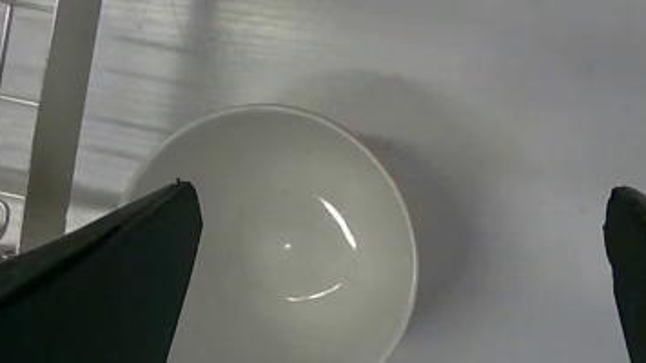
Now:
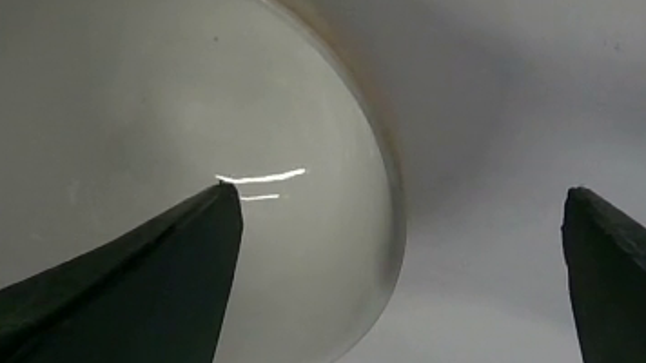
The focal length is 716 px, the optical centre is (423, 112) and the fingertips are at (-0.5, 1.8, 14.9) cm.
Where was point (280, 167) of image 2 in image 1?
[326, 285]
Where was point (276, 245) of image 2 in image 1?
[317, 336]
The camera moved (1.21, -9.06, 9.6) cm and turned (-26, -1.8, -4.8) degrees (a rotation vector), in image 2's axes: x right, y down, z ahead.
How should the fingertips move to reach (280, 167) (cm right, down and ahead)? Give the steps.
Same point in image 1: (326, 285)
Lens distortion: small
Without the rotation = (326, 285) rotated by (26, 1.8, 4.8) degrees = (349, -53)
Parallax in y = -53 - 167 = -220 px
Pixels from centre = -53 - 112 = -165 px
Depth = (focal length * move down - pixels from centre * move ahead) / parallax = (716 * (-9.06) - (-165) * 9.6) / (-220) = (-6486.96 - (-1584)) / (-220) = -4902.96 / (-220) = 22.3 cm
Right of the camera = (x - centre x) * depth / focal length = (280 - 423) * 22.3 / 716 = -4.5 cm
Down from the camera = (y - centre y) * depth / focal length = (167 - 112) * 22.3 / 716 = 1.7 cm
Offset = (right, down, depth) - fingertips = (-4.5, 1.7, 22.3) - (-0.5, 1.8, 14.9) = (-4.0, -0.1, 7.4) cm
Between the fingers? no
